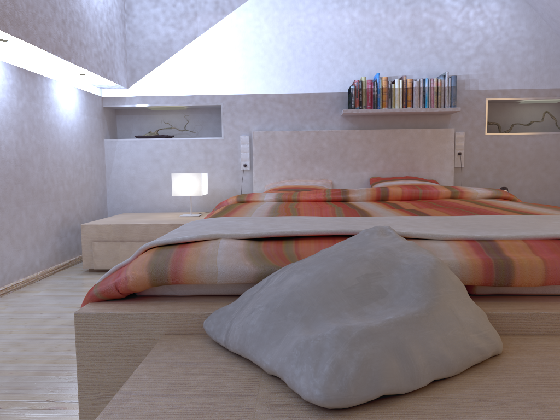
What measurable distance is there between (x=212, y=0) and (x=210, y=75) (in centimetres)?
61

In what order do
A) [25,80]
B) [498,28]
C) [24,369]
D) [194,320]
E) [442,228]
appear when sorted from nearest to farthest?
[194,320] < [442,228] < [24,369] < [25,80] < [498,28]

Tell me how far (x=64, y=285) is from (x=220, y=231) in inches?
77.2

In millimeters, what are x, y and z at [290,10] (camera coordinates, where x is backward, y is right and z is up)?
(-3997, 83, 1647)

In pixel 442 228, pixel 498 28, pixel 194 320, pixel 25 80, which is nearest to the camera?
pixel 194 320

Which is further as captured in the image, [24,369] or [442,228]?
[24,369]

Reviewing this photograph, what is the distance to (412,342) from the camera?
2.81 ft

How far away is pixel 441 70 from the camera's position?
3991 millimetres

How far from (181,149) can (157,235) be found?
1.12 metres

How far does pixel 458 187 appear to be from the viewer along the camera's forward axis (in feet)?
10.1

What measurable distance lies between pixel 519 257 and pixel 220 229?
0.78 metres

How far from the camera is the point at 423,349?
33.7 inches

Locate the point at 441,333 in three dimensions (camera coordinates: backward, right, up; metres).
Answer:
(-0.89, 0.30, -0.23)

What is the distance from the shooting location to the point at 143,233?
3254mm

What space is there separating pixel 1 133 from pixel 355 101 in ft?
8.12

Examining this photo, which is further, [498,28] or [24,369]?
[498,28]

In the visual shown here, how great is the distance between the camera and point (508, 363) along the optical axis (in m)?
0.95

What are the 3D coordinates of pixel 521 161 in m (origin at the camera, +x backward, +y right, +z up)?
(-4.03, 2.01, 0.40)

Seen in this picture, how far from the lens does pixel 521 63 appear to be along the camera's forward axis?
3.96 metres

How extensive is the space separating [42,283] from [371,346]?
106 inches

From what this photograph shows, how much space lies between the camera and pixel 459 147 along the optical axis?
4018 millimetres

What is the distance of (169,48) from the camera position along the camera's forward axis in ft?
13.3
